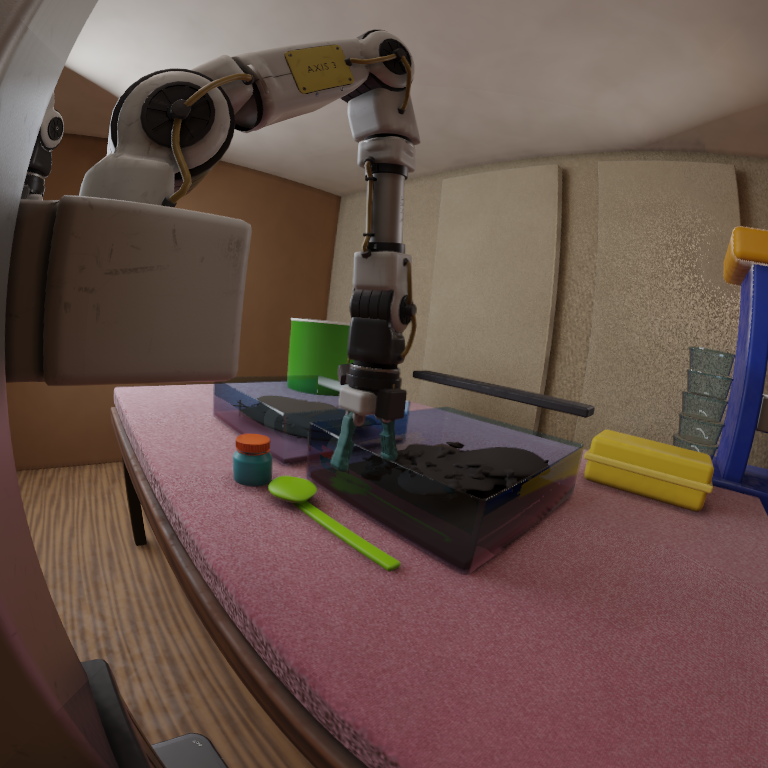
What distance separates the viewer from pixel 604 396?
1700 mm

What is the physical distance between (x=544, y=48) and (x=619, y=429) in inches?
68.77

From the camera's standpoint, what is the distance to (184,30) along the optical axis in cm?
90.6

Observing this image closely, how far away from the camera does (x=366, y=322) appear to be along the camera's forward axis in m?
0.445

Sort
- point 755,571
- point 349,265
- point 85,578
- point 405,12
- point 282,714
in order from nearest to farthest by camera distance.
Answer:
1. point 282,714
2. point 755,571
3. point 405,12
4. point 85,578
5. point 349,265

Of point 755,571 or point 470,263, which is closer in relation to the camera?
point 755,571

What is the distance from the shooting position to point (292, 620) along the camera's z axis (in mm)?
380

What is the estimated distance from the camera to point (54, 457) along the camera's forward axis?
1892mm

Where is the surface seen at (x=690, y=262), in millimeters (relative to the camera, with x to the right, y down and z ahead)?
(1454, -577, 1333)

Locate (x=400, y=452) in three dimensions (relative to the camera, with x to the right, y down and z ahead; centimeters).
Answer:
(3.6, 15.1, 83.3)

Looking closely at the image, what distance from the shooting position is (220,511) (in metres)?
0.603

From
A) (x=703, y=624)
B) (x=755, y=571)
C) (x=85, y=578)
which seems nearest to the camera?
(x=703, y=624)

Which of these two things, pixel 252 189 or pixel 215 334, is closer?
pixel 215 334

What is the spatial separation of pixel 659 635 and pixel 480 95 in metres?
2.005

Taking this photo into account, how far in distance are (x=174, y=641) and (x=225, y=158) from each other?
9.670 ft

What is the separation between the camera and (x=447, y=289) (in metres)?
2.366

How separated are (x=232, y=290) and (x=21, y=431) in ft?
9.225

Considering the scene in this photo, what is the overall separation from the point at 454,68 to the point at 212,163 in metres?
1.589

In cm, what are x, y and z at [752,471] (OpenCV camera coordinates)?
(142.6, 33.9, 95.5)

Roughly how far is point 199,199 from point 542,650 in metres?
3.015

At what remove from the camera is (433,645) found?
362mm

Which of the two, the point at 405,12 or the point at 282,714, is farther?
the point at 405,12

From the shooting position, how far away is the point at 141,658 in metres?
0.844
